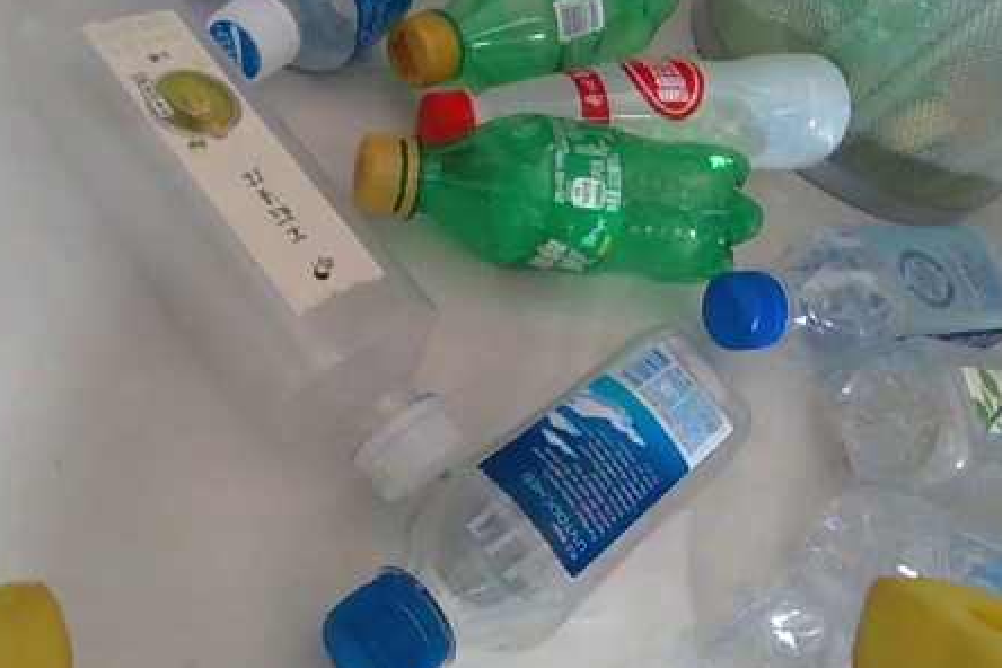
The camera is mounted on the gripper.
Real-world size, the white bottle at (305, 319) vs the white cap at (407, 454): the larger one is the white bottle.
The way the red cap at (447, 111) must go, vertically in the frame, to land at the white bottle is down.
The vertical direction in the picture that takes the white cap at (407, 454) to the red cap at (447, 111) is up.
